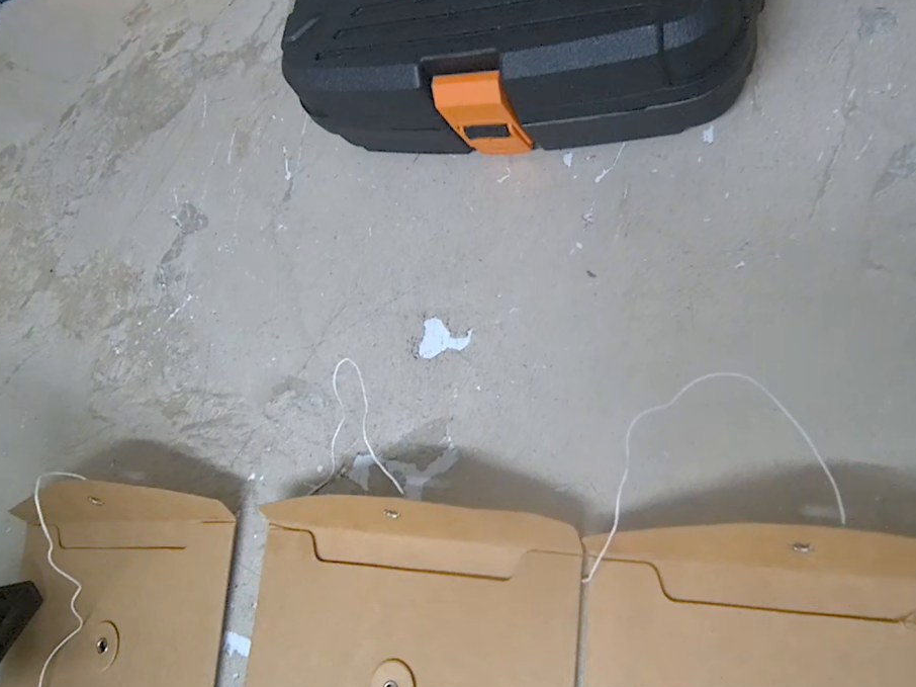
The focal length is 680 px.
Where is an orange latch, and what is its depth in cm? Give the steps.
Position in the image: (469, 95)
Endpoints: (459, 74), (498, 154)
Apparent size = √((498 − 459)² + (154 − 74)²) = 89 px
Real size ≈ 4.6 cm
Distance from the camera = focal length × real size / apparent size = 680 × 4.6 / 89 = 35.1 cm
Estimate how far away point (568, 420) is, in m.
0.318
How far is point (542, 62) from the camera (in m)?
0.304
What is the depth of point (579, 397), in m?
0.319
